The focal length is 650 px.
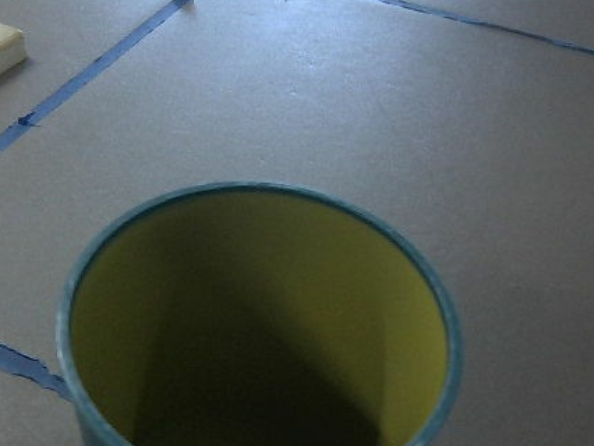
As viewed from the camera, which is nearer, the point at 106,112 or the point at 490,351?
the point at 490,351

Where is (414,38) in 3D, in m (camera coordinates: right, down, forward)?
(0.080, -0.126, 0.461)

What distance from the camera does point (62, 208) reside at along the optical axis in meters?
0.286

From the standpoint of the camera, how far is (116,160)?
1.039ft

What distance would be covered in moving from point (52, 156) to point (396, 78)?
0.216 m

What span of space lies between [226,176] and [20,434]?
159 mm

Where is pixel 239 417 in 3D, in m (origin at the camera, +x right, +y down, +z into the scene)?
(-0.019, 0.063, 0.206)

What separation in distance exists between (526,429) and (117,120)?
244 millimetres

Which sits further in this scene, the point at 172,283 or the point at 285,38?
the point at 285,38

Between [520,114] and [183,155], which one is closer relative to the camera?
[183,155]

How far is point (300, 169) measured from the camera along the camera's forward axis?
0.331 meters

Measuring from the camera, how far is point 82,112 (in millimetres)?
345

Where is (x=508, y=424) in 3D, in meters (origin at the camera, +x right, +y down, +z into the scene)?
(0.075, 0.072, 0.233)

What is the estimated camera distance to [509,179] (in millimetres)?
349

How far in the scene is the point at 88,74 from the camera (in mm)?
373

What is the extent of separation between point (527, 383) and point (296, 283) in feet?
0.398

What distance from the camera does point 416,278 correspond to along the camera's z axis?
5.95 inches

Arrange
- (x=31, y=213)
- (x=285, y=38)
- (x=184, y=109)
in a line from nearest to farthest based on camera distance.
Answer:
(x=31, y=213) < (x=184, y=109) < (x=285, y=38)

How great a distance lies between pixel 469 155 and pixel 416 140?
2.9 centimetres

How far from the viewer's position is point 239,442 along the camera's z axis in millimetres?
203

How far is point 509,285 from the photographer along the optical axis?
0.946 feet

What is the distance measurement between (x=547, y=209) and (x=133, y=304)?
0.792 feet

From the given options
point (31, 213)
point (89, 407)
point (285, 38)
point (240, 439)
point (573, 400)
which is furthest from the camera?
point (285, 38)
